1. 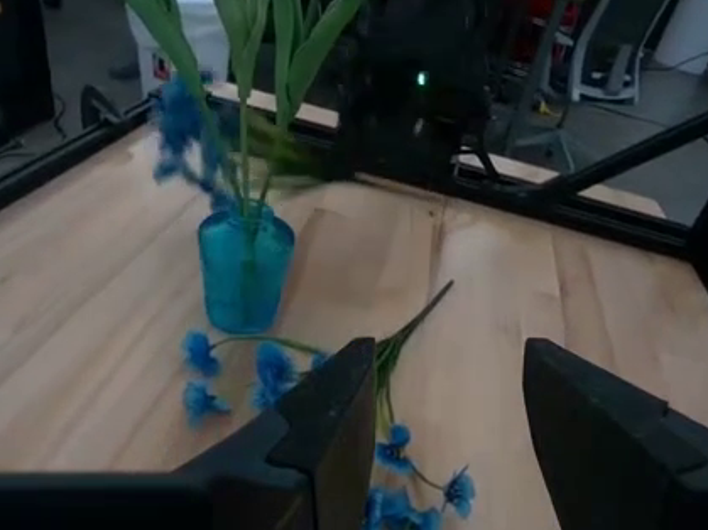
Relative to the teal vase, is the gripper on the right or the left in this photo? right
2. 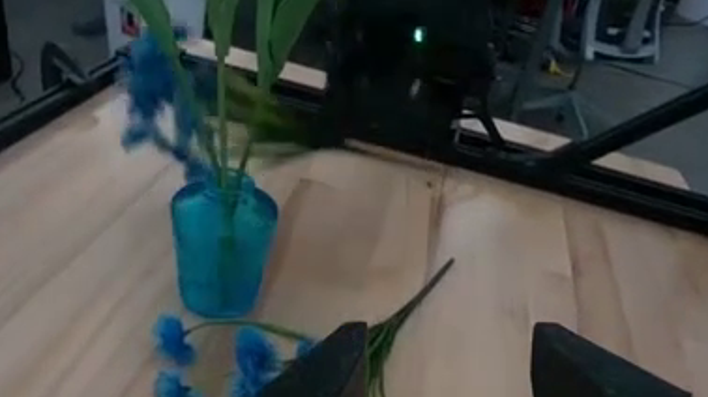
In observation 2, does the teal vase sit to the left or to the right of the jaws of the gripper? left
